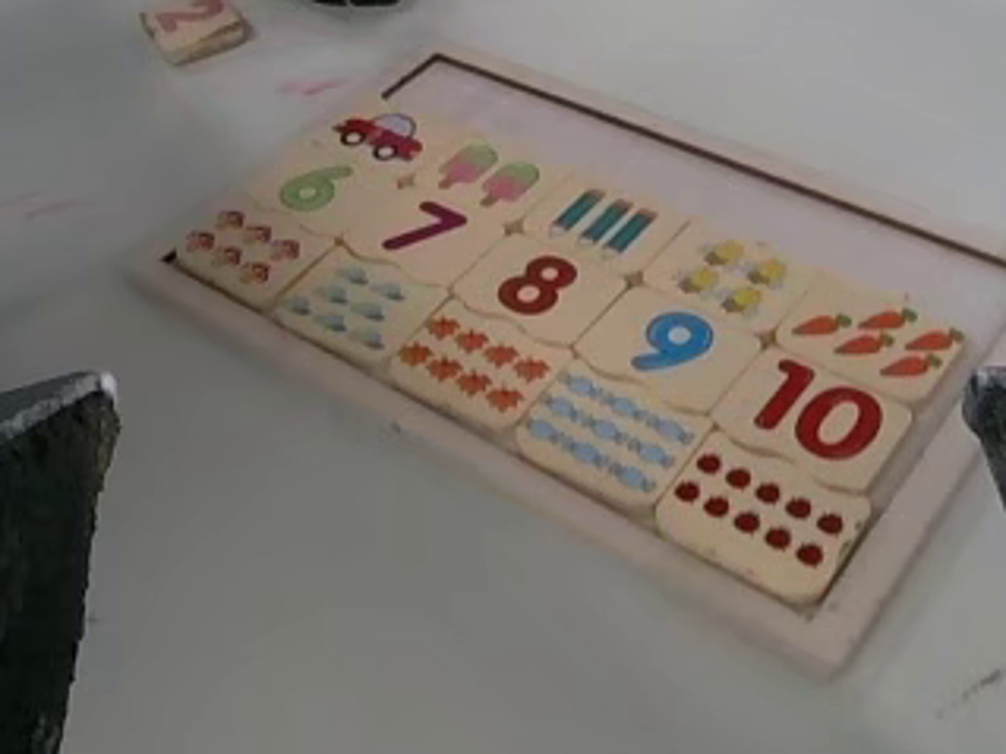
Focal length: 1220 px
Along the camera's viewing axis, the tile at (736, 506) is 9.5 inches out.
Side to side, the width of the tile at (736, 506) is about 1.4 inches.
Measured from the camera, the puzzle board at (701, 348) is 10.8 inches away.
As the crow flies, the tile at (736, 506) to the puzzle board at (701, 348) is 1.7 inches.
